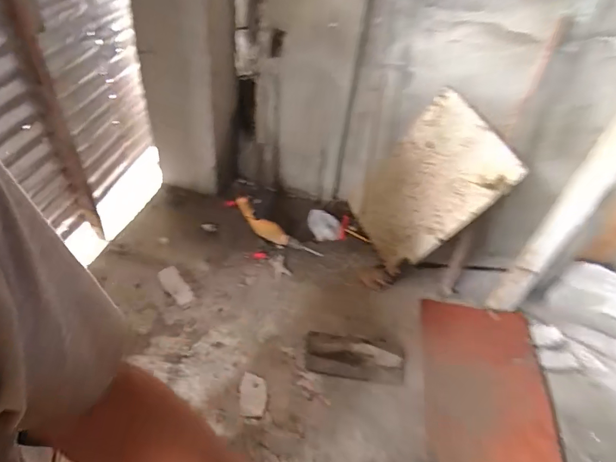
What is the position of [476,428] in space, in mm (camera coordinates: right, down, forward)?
(513, 609, 1329)

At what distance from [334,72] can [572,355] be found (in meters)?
1.310

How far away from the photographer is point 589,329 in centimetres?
158.8

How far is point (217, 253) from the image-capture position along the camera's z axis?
1.665 m

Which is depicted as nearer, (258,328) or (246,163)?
(258,328)

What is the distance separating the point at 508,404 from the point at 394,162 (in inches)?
36.26

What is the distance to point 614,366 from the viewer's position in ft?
4.961

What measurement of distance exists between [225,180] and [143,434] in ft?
5.771

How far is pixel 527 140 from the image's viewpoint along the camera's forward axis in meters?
1.529

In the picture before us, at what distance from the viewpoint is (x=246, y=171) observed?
6.473 feet

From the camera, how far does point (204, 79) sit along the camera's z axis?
1.547m

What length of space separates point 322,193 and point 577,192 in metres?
1.058

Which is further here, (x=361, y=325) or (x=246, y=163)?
(x=246, y=163)

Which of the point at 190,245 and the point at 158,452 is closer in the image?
the point at 158,452

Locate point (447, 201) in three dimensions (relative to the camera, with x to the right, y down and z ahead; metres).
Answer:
(0.480, -0.103, 1.490)

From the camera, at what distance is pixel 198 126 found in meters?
1.694

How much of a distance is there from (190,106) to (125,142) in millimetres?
318

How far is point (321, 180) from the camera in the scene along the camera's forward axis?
2.065 m

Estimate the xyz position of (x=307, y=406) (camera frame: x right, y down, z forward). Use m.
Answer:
(-0.005, 0.546, 1.297)

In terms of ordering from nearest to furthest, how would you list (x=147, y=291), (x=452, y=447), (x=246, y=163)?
(x=452, y=447), (x=147, y=291), (x=246, y=163)

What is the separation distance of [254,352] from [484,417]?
29.43 inches

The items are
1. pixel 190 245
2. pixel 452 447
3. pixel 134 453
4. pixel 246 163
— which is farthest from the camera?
pixel 246 163

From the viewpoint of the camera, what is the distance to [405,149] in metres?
1.635
